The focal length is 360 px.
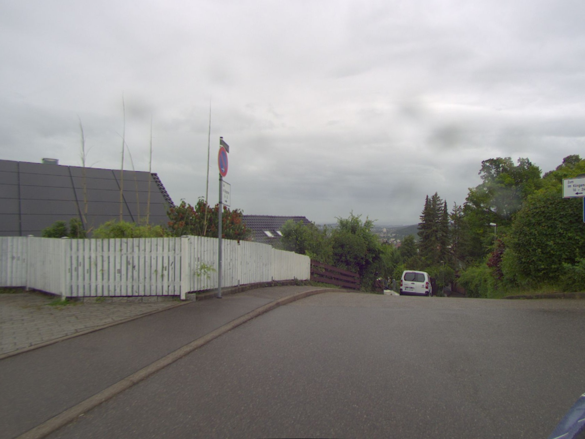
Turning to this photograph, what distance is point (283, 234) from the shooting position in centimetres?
1497

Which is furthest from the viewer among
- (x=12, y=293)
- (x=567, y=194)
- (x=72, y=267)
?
(x=567, y=194)

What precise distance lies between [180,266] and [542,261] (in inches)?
372

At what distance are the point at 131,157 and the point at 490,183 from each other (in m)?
77.8

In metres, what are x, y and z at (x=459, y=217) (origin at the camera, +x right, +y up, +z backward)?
(31.65, 0.46, -67.77)

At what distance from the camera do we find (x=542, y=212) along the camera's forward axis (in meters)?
10.1

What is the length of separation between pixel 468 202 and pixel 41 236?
8138 cm

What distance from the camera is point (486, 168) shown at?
7733 centimetres

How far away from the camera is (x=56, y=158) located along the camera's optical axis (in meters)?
16.1

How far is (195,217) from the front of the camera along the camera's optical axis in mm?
9489

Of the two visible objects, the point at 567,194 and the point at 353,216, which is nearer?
the point at 567,194

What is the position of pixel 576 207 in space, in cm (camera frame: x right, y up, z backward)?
(761, 31, -953)

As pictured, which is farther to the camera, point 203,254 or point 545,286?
point 545,286

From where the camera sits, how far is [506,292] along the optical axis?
1322 cm

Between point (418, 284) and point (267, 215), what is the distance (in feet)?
41.8

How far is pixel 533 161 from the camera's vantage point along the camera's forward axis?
74.1 metres

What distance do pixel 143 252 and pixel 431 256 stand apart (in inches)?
2572

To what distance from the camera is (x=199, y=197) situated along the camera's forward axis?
9640 mm

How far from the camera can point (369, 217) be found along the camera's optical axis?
22472 millimetres

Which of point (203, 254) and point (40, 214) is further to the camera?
point (40, 214)

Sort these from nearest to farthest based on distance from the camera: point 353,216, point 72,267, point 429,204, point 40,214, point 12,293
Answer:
point 72,267 < point 12,293 < point 40,214 < point 353,216 < point 429,204

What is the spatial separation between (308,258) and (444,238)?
194 ft

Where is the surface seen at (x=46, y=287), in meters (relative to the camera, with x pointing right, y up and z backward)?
(-4.62, -1.23, -6.97)
